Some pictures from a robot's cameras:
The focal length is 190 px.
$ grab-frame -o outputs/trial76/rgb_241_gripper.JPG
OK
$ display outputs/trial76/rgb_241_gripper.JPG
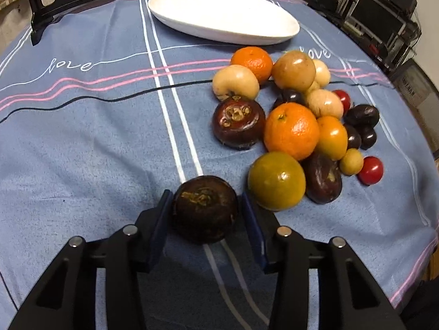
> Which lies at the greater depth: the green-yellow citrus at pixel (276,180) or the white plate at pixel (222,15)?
The white plate, by depth.
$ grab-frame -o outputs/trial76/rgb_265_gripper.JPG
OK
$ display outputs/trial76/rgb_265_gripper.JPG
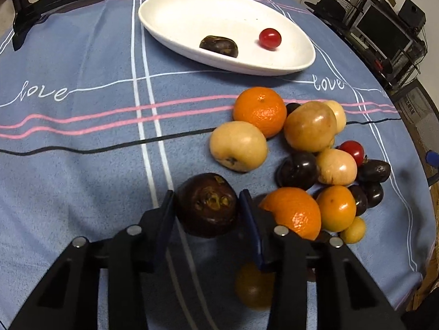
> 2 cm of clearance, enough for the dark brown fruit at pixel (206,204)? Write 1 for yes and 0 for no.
0
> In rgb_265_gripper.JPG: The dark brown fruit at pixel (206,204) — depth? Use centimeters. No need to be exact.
10 cm, roughly.
